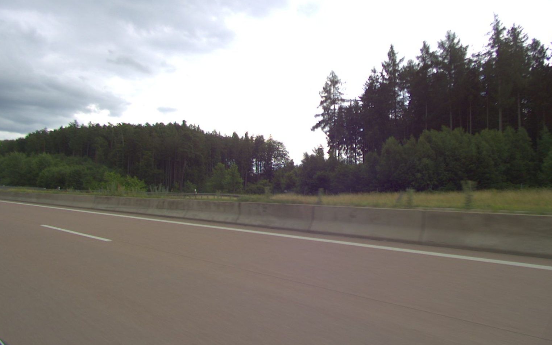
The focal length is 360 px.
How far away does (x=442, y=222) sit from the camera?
27.3 ft

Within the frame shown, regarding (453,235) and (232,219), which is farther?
(232,219)

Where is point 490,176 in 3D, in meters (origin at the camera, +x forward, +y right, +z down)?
(48.49, 29.87, 0.59)

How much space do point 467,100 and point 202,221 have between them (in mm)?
71307

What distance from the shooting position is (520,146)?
53053 millimetres

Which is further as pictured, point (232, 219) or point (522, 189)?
point (522, 189)

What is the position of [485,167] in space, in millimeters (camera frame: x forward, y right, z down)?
(49096, 29443, -609)

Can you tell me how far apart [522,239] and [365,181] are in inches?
2107

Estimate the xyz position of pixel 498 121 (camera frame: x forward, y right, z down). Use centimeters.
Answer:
(6851, 4379, -965)

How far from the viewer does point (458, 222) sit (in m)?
8.09

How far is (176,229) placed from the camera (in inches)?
496

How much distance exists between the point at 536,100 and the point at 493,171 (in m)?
33.0

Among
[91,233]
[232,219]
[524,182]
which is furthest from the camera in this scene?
[524,182]

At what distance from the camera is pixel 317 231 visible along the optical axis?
10681 millimetres

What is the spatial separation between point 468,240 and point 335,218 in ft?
12.2

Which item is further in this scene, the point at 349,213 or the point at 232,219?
the point at 232,219

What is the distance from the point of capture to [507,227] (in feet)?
24.2

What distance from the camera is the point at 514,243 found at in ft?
23.5

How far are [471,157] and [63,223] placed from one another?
51.2 metres

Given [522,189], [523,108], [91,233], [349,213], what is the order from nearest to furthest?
[349,213] → [91,233] → [522,189] → [523,108]

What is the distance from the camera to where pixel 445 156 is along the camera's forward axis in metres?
54.6

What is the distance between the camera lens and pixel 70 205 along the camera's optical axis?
25986mm

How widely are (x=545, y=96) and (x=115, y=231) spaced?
79787mm
